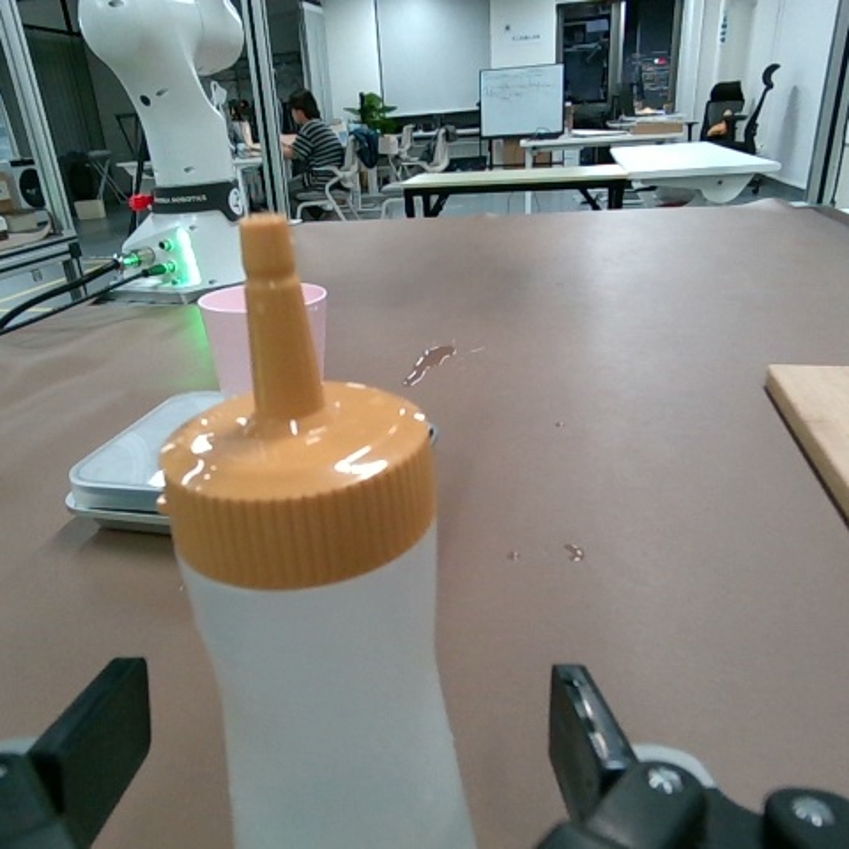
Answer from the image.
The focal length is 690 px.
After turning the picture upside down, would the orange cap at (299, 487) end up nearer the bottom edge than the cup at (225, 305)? no
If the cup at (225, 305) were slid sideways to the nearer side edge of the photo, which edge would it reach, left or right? left
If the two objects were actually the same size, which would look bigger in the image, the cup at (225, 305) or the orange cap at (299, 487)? the orange cap
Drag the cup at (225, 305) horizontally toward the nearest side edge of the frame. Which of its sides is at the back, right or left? right
